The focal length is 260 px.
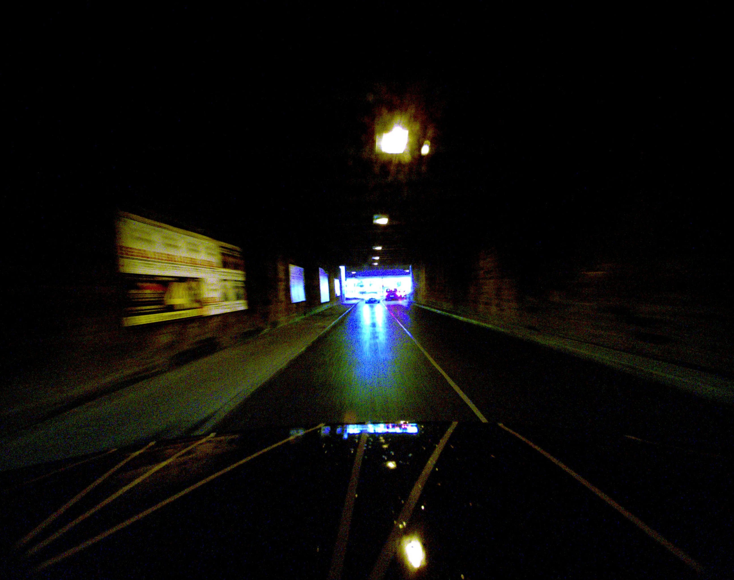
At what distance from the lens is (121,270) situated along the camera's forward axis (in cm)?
390

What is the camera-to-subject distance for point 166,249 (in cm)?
477

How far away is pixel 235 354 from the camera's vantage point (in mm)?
6429

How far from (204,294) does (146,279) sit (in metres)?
1.46

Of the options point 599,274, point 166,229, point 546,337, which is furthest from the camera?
point 546,337

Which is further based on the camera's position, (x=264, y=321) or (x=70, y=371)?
(x=264, y=321)

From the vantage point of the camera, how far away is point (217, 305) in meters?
6.19

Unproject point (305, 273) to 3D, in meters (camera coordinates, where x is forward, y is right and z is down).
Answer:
(14.82, -3.61, -1.13)

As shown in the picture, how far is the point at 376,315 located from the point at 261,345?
32.8ft

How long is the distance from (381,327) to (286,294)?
4.41 m

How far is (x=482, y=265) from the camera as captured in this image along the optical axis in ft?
37.3

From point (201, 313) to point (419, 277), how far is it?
23.4 m

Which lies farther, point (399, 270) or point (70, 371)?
point (399, 270)

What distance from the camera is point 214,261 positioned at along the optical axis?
6.20 meters

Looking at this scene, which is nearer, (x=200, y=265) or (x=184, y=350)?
(x=184, y=350)

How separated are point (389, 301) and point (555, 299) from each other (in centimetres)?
2693

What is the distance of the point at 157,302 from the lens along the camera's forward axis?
4.51 meters

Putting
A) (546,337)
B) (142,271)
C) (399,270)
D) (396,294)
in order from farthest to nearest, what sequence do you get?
(399,270)
(396,294)
(546,337)
(142,271)

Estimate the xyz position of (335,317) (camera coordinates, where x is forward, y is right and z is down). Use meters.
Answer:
(14.64, -1.84, 1.42)

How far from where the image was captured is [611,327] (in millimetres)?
5246

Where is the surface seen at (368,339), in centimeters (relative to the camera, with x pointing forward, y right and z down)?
(877, -1, 158)

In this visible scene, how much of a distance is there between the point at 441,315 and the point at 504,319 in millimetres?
5586

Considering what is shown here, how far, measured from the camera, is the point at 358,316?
16322 millimetres
